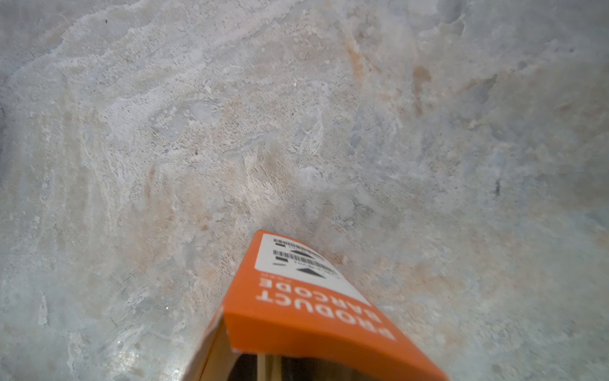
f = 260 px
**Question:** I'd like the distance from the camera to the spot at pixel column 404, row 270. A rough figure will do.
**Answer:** The depth is 7 inches.

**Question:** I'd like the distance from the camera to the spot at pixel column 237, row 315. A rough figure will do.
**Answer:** The depth is 2 inches.

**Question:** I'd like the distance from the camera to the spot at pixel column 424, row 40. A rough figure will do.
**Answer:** The depth is 7 inches.

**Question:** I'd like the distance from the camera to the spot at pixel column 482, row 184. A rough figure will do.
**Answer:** The depth is 7 inches.

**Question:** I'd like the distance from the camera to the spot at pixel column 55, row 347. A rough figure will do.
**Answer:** The depth is 6 inches.

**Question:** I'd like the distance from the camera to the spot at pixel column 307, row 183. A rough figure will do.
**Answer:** The depth is 7 inches.

